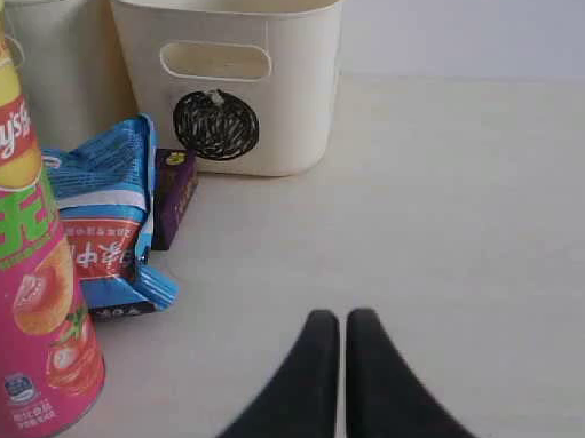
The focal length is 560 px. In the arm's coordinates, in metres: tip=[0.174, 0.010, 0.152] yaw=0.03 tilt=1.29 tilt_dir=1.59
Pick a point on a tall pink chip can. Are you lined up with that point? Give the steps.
Tall pink chip can: at (46, 373)
Spot straight below the gripper: below the picture
Gap right in the picture ≈ -0.132 m
Gap up in the picture ≈ 0.084 m
Picture right, in the arm's axes = (cos(yaw), sin(yaw)) = (cos(0.03), sin(0.03)) = (1.000, 0.030)
Picture up, in the arm's axes = (-sin(yaw), cos(yaw)) = (-0.030, 1.000)
Move = gap right × picture right + gap up × picture up = -0.132 × (1.000, 0.030) + 0.084 × (-0.030, 1.000) = (-0.135, 0.080) m
New position = tip + move = (0.174, 0.010) + (-0.135, 0.080) = (0.039, 0.090) m
Length of the move = √((-0.135)² + 0.080²) = 0.157 m
Lined up (within 0.02 m)? 0.157 ≥ 0.02, so no
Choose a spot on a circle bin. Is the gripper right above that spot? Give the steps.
Circle bin: at (229, 30)
Spot straight below the gripper: below the picture
Gap right in the picture ≈ -0.078 m
Gap up in the picture ≈ 0.304 m
Picture right, in the arm's axes = (cos(yaw), sin(yaw)) = (cos(0.03), sin(0.03)) = (1.000, 0.030)
Picture up, in the arm's axes = (-sin(yaw), cos(yaw)) = (-0.030, 1.000)
Move = gap right × picture right + gap up × picture up = -0.078 × (1.000, 0.030) + 0.304 × (-0.030, 1.000) = (-0.087, 0.302) m
New position = tip + move = (0.174, 0.010) + (-0.087, 0.302) = (0.087, 0.312) m
Length of the move = √((-0.087)² + 0.302²) = 0.314 m
Lined up (within 0.02 m)? 0.314 ≥ 0.02, so no
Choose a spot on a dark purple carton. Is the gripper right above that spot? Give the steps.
Dark purple carton: at (175, 164)
Spot straight below the gripper: below the picture
Gap right in the picture ≈ -0.125 m
Gap up in the picture ≈ 0.287 m
Picture right, in the arm's axes = (cos(yaw), sin(yaw)) = (cos(0.03), sin(0.03)) = (1.000, 0.030)
Picture up, in the arm's axes = (-sin(yaw), cos(yaw)) = (-0.030, 1.000)
Move = gap right × picture right + gap up × picture up = -0.125 × (1.000, 0.030) + 0.287 × (-0.030, 1.000) = (-0.134, 0.283) m
New position = tip + move = (0.174, 0.010) + (-0.134, 0.283) = (0.040, 0.293) m
Length of the move = √((-0.134)² + 0.283²) = 0.313 m
Lined up (within 0.02 m)? 0.313 ≥ 0.02, so no
